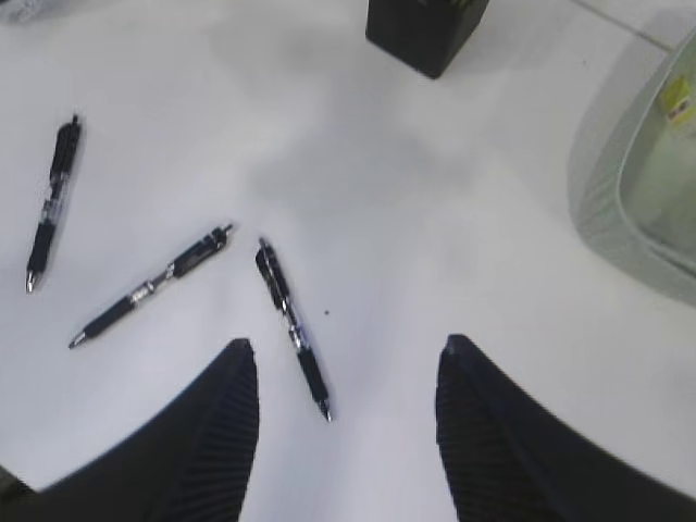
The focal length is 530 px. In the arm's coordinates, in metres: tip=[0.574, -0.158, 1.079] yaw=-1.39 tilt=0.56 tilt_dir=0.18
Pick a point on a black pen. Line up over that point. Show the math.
Black pen: at (69, 135)
Spot straight below the gripper: (338, 325)
Gap right in the picture: about -0.211 m
Gap up in the picture: about 0.150 m
Picture right, in the arm's axes = (cos(yaw), sin(yaw)) = (cos(-1.39), sin(-1.39)) = (0.180, -0.984)
Picture up, in the arm's axes = (-sin(yaw), cos(yaw)) = (0.984, 0.180)
Move = gap right * picture right + gap up * picture up = -0.211 * (0.180, -0.984) + 0.150 * (0.984, 0.180) = (0.110, 0.235) m
Goal = tip + move = (0.574, -0.158) + (0.110, 0.235) = (0.684, 0.077) m
Distance to move = sqrt(0.110^2 + 0.235^2) = 0.259 m
Lined up before the move (within 0.02 m)? 0.259 >= 0.02, so no
